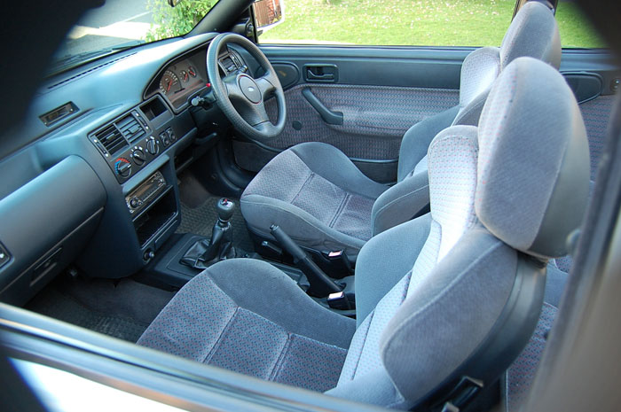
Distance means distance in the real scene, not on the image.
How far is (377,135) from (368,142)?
7cm

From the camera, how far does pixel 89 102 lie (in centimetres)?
178

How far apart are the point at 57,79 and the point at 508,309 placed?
5.58 feet

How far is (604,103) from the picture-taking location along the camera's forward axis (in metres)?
2.06

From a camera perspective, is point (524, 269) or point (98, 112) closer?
point (524, 269)

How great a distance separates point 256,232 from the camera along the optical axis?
6.57ft

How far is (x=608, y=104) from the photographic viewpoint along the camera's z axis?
205 cm

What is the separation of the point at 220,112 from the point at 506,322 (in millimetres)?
1823

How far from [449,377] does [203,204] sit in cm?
208

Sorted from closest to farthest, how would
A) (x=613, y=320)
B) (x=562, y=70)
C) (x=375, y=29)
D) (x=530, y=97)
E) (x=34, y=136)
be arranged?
1. (x=613, y=320)
2. (x=530, y=97)
3. (x=34, y=136)
4. (x=562, y=70)
5. (x=375, y=29)

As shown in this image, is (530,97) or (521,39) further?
(521,39)

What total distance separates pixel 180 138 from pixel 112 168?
0.47 meters

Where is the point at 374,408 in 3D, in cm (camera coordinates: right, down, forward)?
(9, 27, 65)

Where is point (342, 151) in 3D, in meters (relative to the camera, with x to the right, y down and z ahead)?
(0.17, -0.29, 2.54)

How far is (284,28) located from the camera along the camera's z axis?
264cm

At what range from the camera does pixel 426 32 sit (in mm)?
2512

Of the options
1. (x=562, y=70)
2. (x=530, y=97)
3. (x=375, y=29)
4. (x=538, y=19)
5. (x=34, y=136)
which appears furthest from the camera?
(x=375, y=29)

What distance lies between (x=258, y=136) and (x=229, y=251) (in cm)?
51

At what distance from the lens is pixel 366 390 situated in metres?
0.82

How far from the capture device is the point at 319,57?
7.91ft

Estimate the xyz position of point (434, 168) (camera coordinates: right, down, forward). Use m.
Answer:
(0.26, -0.08, 1.02)

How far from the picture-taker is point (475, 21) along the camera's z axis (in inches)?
97.0

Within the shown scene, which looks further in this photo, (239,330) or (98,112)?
(98,112)
